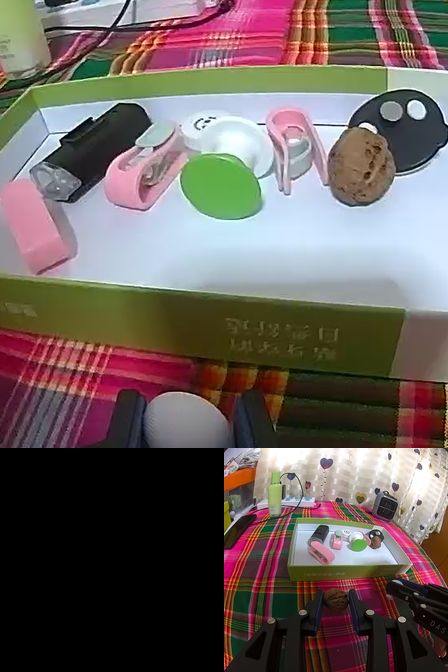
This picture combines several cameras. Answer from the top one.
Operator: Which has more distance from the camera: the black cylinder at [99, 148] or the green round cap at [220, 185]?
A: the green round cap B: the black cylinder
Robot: B
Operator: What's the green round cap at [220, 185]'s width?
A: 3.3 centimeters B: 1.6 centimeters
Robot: A
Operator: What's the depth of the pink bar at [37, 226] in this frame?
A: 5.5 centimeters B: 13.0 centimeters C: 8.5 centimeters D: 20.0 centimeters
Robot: D
